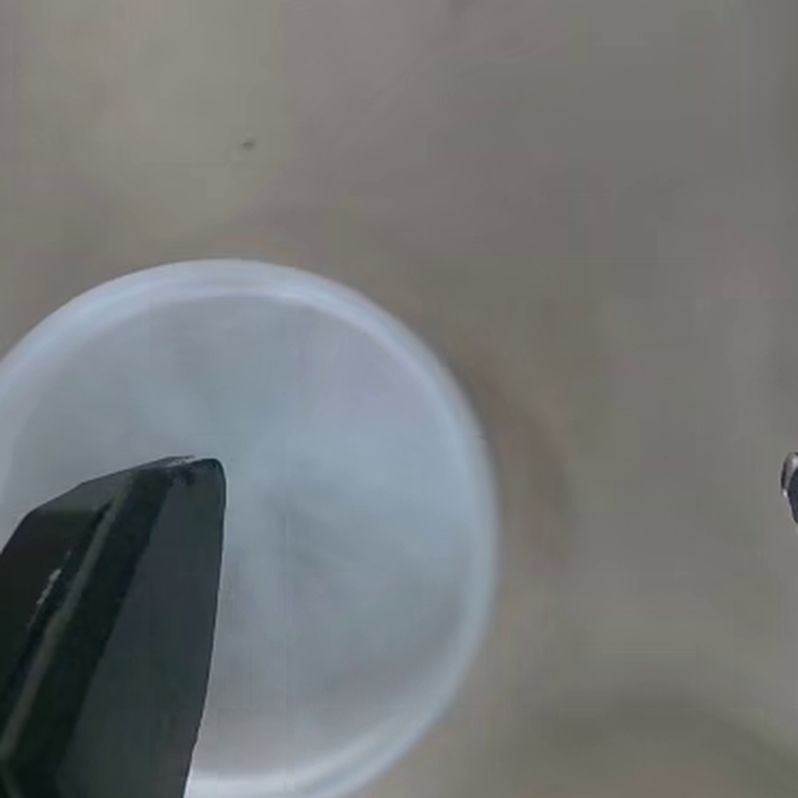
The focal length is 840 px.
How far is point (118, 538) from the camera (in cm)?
7.0
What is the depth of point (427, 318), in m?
0.106
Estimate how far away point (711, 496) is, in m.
0.102
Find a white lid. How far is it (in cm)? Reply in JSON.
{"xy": [267, 370], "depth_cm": 10.4}
